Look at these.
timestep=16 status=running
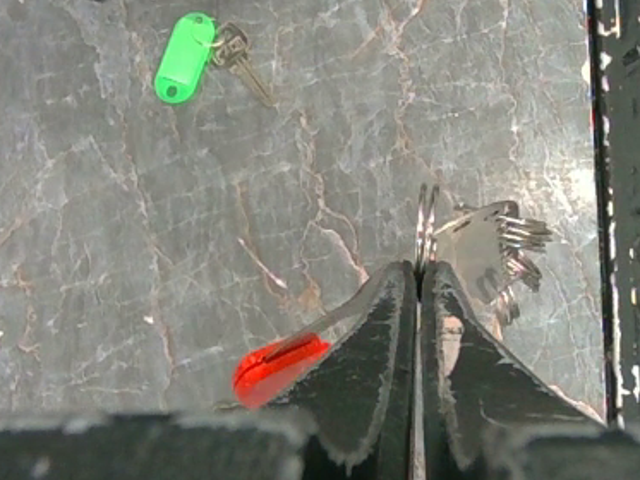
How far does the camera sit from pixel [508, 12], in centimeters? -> Maybe 35.7 cm.
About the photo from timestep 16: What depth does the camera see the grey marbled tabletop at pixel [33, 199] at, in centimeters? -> That's 39.3 cm.
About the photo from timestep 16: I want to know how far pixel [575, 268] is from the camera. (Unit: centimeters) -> That's 33.2 cm.
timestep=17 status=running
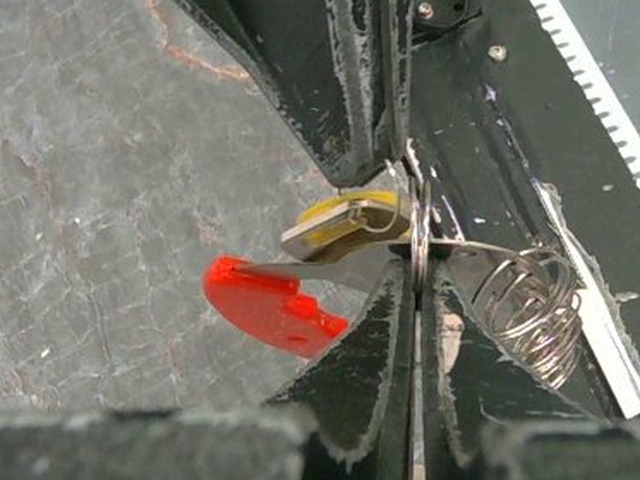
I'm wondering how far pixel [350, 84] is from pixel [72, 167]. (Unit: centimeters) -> Around 39.4 cm, point to point.
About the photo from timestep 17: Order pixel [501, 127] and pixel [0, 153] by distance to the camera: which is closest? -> Pixel [501, 127] is closest.
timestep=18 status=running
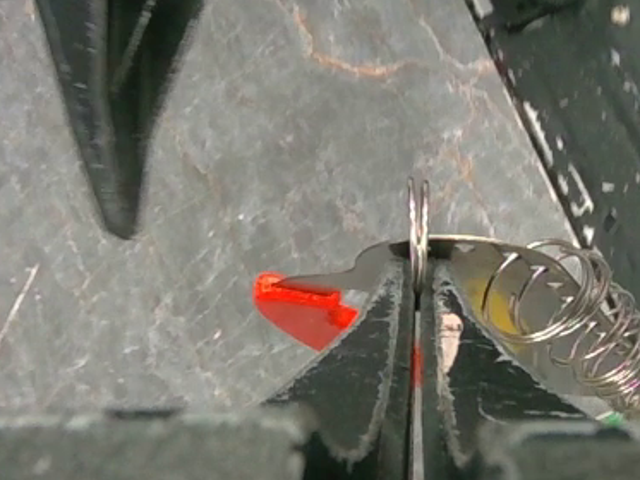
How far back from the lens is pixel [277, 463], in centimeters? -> Approximately 3.4 cm.
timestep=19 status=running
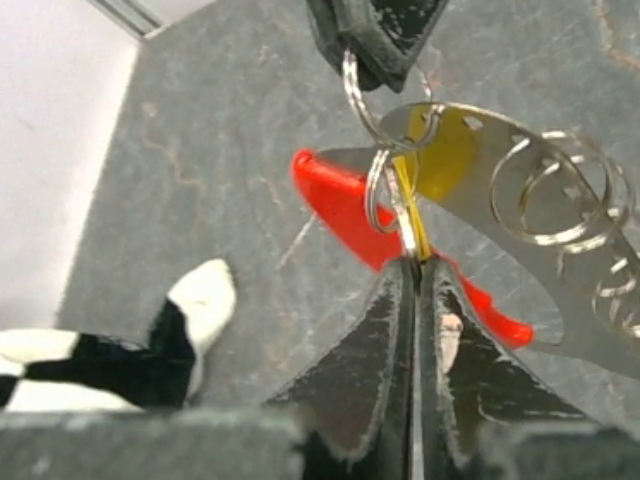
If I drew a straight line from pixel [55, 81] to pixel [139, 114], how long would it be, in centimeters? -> It's about 10.3 cm.
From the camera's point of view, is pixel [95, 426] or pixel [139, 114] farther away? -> Probably pixel [139, 114].
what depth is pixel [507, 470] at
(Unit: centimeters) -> Somewhere near 3.5 cm.
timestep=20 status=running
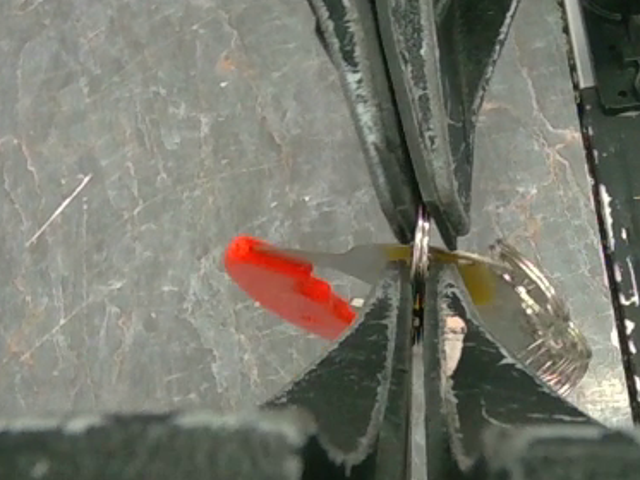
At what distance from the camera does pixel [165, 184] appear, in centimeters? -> The depth is 56.8 cm.
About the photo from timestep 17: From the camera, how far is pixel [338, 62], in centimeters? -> Somewhere near 12.1 cm.
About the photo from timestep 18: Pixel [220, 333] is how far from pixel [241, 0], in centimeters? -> Around 27.5 cm.
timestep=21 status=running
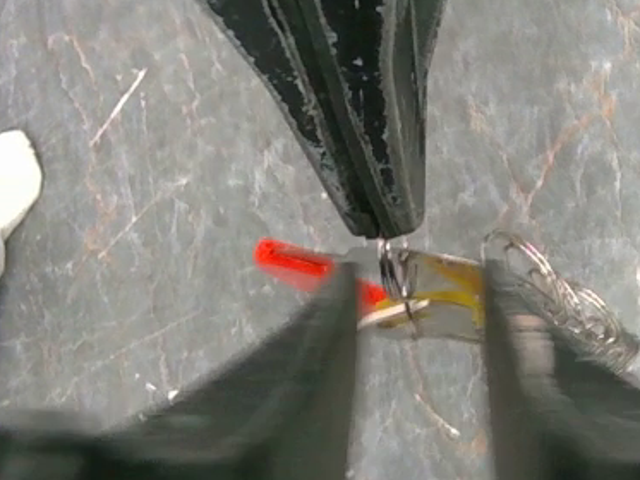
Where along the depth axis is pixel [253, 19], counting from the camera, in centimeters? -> 9.8 cm or so.
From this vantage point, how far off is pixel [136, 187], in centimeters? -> Estimated at 54.5 cm.
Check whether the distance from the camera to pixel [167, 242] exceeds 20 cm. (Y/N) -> Y
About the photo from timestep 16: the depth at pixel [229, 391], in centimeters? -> Looks like 35.7 cm.
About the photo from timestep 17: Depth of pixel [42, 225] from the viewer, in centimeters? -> Looks like 47.3 cm.
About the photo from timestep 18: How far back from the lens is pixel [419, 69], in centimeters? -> Around 47.9 cm.
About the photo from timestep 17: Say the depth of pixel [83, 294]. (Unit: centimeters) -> Pixel [83, 294] sits about 45.0 cm away.
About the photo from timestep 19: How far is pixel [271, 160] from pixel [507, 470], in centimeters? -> 66.8 cm or so.
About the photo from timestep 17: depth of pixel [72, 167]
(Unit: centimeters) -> Looks like 48.4 cm.
